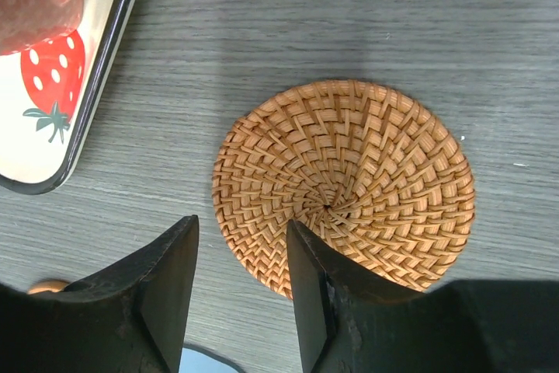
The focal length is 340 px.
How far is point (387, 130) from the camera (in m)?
0.12
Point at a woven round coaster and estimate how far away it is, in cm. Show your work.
Location: (341, 159)
Edge pixels: (212, 194), (472, 180)
Apparent size = sqrt((472 - 212)**2 + (194 - 180)**2) = 260 px
True size ~ 10.4 cm
Distance from the camera = focal length * true size / apparent size = 340 * 10.4 / 260 = 13.6 cm
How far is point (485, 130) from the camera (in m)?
0.12
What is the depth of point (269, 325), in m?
0.19
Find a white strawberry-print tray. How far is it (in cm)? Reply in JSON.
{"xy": [5, 106], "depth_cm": 17.7}
